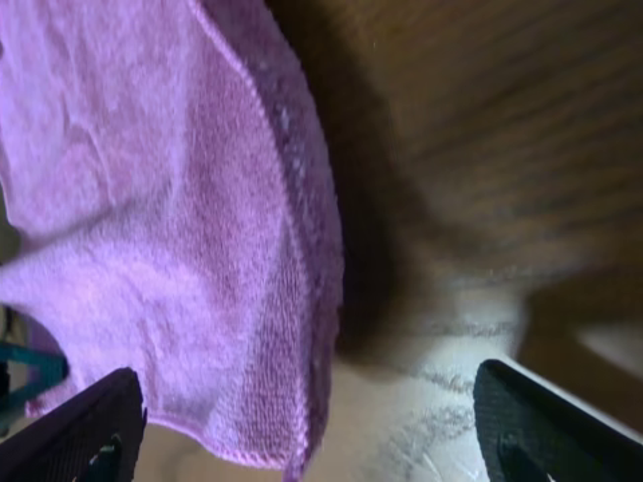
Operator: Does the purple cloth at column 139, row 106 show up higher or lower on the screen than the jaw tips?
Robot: higher
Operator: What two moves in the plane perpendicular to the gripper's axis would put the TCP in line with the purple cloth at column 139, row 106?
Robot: left by 6.9 cm, up by 4.6 cm
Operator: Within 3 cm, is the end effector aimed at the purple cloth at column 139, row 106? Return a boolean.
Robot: false
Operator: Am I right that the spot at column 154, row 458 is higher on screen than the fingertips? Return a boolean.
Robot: false
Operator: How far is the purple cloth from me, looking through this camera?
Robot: 18.6 cm
